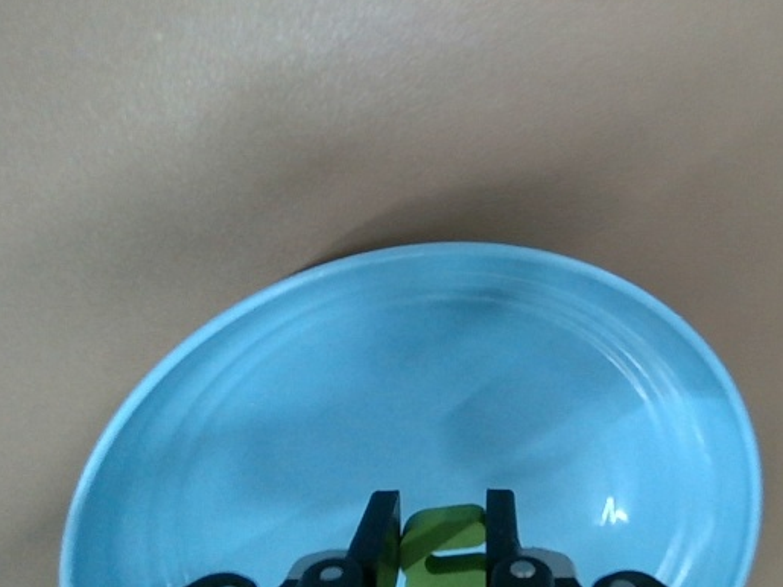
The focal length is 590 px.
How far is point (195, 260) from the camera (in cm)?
15.5
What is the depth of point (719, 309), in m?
0.19
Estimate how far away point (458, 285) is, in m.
0.16
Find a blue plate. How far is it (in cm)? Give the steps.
Position in the image: (437, 371)
Edge pixels: (95, 450), (750, 426)
Size in pixels = √((750 - 95)² + (450 - 426)²) = 655 px
Actual size ≈ 17.6 cm
Distance from the camera = focal length · actual size / size in pixels = 590 · 17.6 / 655 = 15.9 cm
